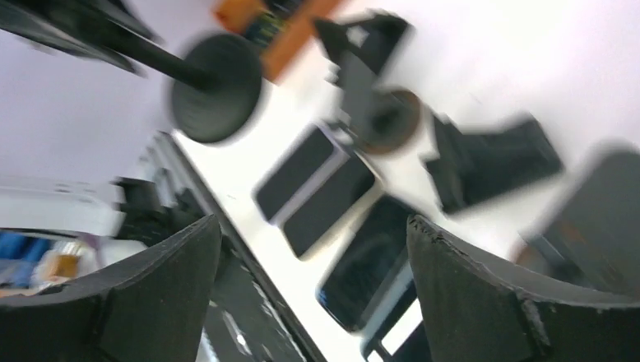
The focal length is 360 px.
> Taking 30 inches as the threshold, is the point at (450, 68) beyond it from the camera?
nope
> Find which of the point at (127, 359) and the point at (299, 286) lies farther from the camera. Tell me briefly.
Farther: the point at (299, 286)
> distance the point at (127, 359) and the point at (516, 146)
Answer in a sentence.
It's about 12.7 inches.
